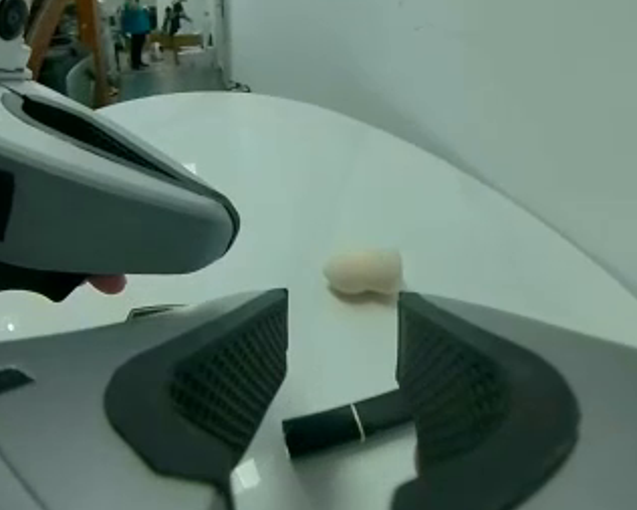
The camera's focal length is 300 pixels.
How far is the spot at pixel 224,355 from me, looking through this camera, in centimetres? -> Looks like 8 centimetres.
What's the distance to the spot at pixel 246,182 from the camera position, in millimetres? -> Looks like 353 millimetres.
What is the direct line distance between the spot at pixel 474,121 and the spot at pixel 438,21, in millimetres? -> It comes to 164 millimetres.
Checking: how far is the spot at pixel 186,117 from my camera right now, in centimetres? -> Its depth is about 49 centimetres.
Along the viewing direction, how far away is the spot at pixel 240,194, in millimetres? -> It's about 335 millimetres away.
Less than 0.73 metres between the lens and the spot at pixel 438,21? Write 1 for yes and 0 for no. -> 1
